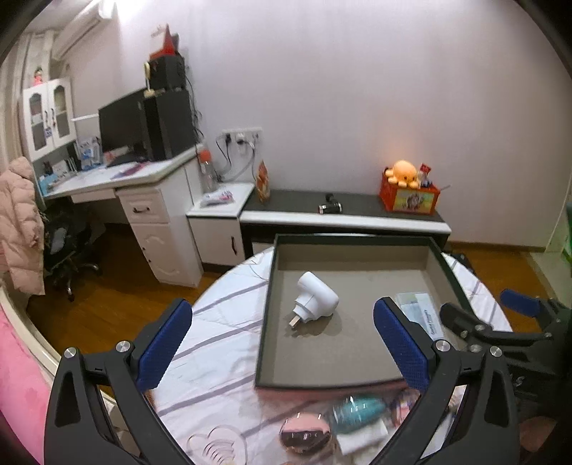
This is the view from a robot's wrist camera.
Operator: Is the white plug adapter at <315, 299> or the spot at <355, 184> the nearer one?
Robot: The white plug adapter at <315, 299>.
Operator: Which is closer to the camera if you compare the spot at <275, 86> and the spot at <318, 143>?
Robot: The spot at <275, 86>.
Operator: Estimate the distance between the camera and the spot at <414, 151>. No need to be exact.
Robot: 43 inches.
Operator: depth of the spot at <133, 127>
No need to be exact.
Robot: 41 inches.
Operator: How far from the camera would you say the spot at <231, 180> is? No need to be exact.
Robot: 54 inches.
Operator: Say the depth of the spot at <231, 293>. No need to be exact.
Robot: 13 inches.
Operator: Checking: how far is the spot at <133, 127> from the white plug adapter at <315, 299>? No need to be exact.
Robot: 57 inches.
Operator: Checking: how far is the spot at <231, 293> from the spot at <231, 180>? No need to be exact.
Robot: 46 inches.
